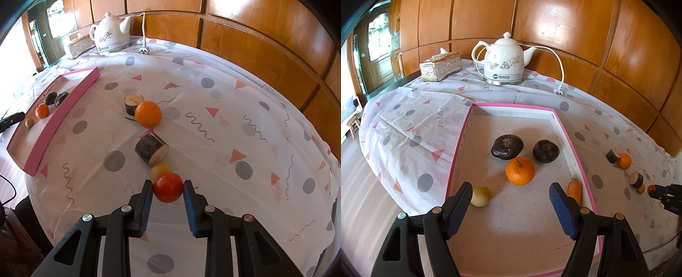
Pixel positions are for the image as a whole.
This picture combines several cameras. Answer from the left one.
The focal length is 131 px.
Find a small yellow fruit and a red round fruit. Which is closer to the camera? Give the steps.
Small yellow fruit: at (161, 168), depth ≈ 14.7 cm
Red round fruit: at (168, 187), depth ≈ 11.2 cm
Depths: 11.2 < 14.7
Closer to the camera: red round fruit
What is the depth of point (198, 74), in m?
0.262
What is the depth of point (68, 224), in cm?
11.5
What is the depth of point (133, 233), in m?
0.063
